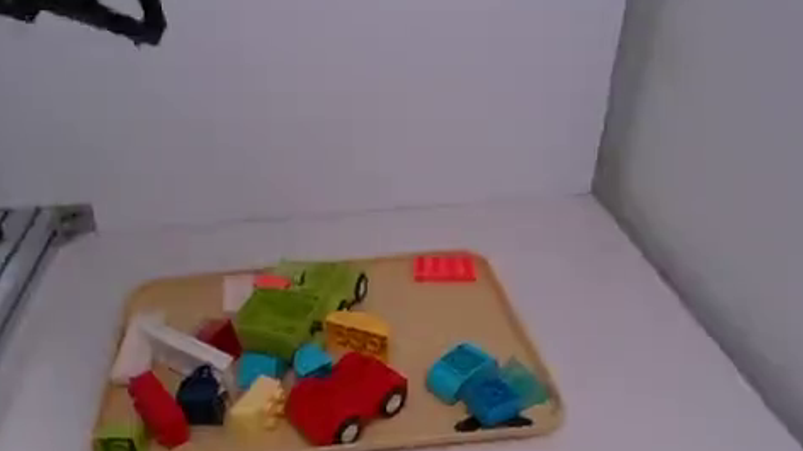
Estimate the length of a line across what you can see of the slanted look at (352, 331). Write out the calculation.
Physical span ≈ 6.1 cm
Edges: (323, 325), (388, 339)
Span in pixels = √((388 − 323)² + (339 − 325)²) = 66 px
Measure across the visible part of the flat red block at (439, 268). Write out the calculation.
Physical span ≈ 6.4 cm
Edges: (414, 268), (475, 268)
Span in pixels = 475 − 414 = 61 px
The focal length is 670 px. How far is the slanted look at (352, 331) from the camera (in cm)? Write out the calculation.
Depth = focal length × physical span ÷ span in pixels = 670 × 6.1 ÷ 66 = 61.9 cm
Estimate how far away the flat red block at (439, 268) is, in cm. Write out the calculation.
Depth = focal length × physical span ÷ span in pixels = 670 × 6.4 ÷ 61 = 70.3 cm
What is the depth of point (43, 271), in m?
0.76
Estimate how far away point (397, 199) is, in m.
0.84
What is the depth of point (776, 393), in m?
0.56
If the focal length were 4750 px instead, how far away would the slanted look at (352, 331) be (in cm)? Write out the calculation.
Depth = focal length × physical span ÷ span in pixels = 4750 × 6.1 ÷ 66 = 439.0 cm
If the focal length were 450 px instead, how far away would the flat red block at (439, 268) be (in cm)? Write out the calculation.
Depth = focal length × physical span ÷ span in pixels = 450 × 6.4 ÷ 61 = 47.2 cm
